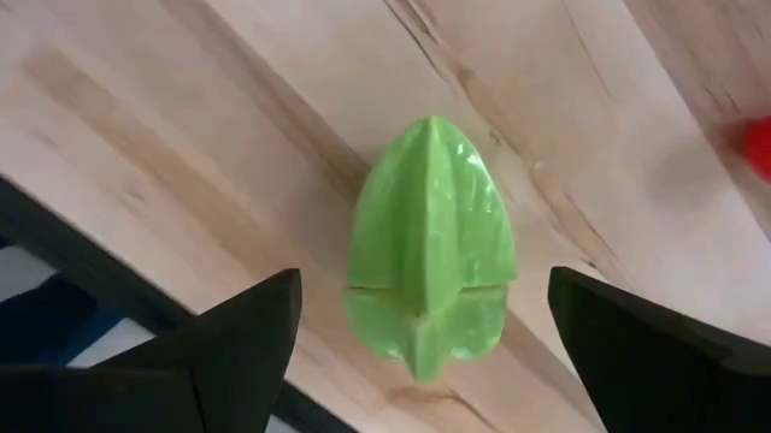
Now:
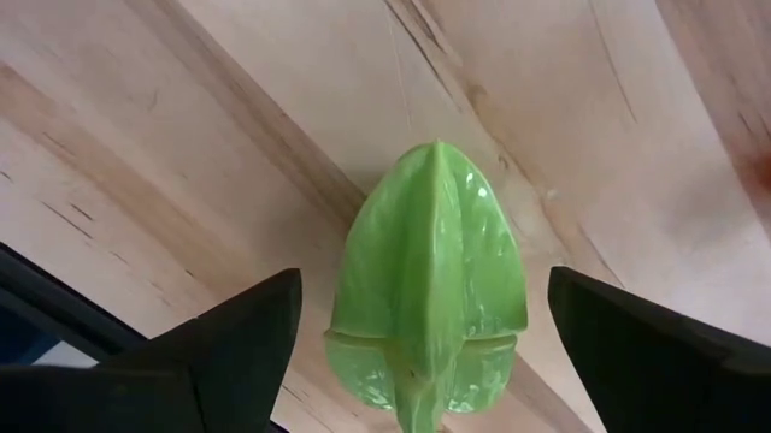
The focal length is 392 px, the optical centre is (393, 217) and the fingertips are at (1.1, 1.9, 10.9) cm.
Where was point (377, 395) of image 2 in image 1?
[388, 339]
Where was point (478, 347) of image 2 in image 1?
[472, 293]
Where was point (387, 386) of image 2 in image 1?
[392, 329]
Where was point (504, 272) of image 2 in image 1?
[494, 226]
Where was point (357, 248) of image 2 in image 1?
[365, 212]
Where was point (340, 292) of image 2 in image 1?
[352, 252]
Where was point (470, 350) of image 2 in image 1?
[465, 296]
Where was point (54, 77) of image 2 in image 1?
[116, 77]
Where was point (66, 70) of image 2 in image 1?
[125, 71]
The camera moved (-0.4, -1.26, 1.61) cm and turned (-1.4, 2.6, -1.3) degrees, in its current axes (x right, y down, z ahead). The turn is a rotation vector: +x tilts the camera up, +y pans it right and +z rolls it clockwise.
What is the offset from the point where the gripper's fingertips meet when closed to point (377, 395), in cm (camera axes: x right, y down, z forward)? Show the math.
In image 1: (388, 339)
Lens distortion: small
With the camera's turn undone = (388, 339) rotated by (1.4, -2.6, 1.3) degrees = (368, 328)
Shift in y = 328 − 395 = -67 px
Pixels from centre = 328 − 217 = 111 px
Depth = (focal length × move down − pixels from centre × move ahead) / shift = (392 × (-1.26) − 111 × 1.61) / (-67) = (-493.92 − 178.71) / (-67) = -672.63 / (-67) = 10.0 cm
Right of the camera = (x − centre x) × depth / focal length = (377 − 393) × 10.0 / 392 = -0.4 cm
Down from the camera = (y − centre y) × depth / focal length = (395 − 217) × 10.0 / 392 = 4.5 cm
From the fingertips = (right, down, depth) − fingertips = (-0.4, 4.5, 10.0) − (1.1, 1.9, 10.9) = (-1.5, 2.6, -0.9) cm
Between the fingers? no
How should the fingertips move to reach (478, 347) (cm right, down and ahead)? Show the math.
In image 1: (472, 293)
Lens distortion: small
With the camera's turn undone = (472, 293) rotated by (1.4, -2.6, 1.3) degrees = (452, 284)
Shift in y = 284 − 347 = -63 px
Pixels from centre = 284 − 217 = 67 px
Depth = (focal length × move down − pixels from centre × move ahead) / shift = (392 × (-1.26) − 67 × 1.61) / (-63) = (-493.92 − 107.87) / (-63) = -601.79 / (-63) = 9.6 cm
Right of the camera = (x − centre x) × depth / focal length = (478 − 393) × 9.6 / 392 = 2.1 cm
Down from the camera = (y − centre y) × depth / focal length = (347 − 217) × 9.6 / 392 = 3.2 cm
From the fingertips = (right, down, depth) − fingertips = (2.1, 3.2, 9.6) − (1.1, 1.9, 10.9) = (1.0, 1.3, -1.3) cm
Between the fingers? yes
